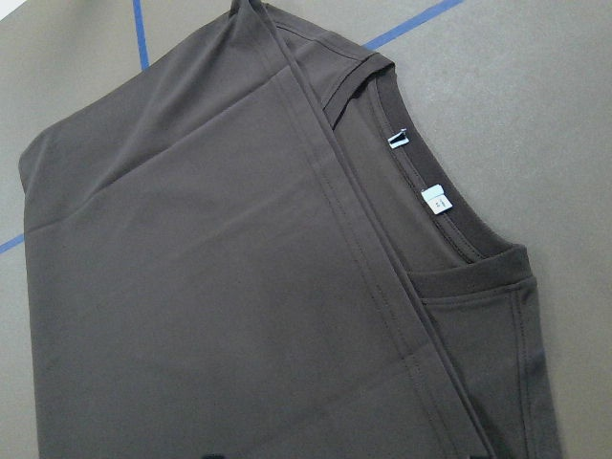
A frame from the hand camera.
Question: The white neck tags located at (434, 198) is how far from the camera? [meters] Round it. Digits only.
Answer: 0.29

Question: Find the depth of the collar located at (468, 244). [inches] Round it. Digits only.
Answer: 11

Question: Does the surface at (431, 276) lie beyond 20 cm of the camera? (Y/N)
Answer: Y

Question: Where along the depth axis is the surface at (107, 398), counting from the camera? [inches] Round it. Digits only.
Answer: 13

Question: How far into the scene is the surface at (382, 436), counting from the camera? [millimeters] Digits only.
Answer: 255

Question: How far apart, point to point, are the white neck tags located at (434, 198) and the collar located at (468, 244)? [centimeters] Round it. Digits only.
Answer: 4

